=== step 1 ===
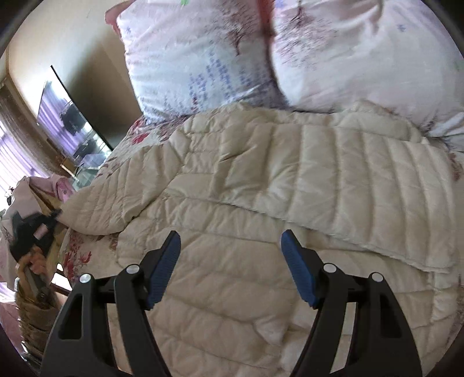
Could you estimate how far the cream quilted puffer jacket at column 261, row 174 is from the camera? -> 22.3 cm
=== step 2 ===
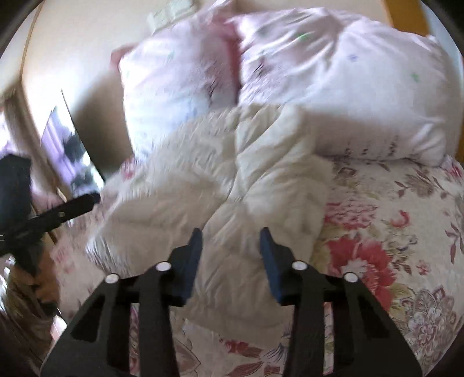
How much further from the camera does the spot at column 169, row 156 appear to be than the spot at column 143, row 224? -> 5.6 cm
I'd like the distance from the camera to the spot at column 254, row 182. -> 17.7 cm
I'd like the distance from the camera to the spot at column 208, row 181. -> 18.7 cm
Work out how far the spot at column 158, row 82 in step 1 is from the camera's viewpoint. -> 34.2 cm
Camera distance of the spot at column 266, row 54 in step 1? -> 25.4 cm
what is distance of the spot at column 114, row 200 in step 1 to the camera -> 28.9 cm
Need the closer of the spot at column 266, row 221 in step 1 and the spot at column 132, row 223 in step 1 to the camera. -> the spot at column 266, row 221 in step 1
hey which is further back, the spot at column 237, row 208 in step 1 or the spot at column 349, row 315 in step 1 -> the spot at column 237, row 208 in step 1
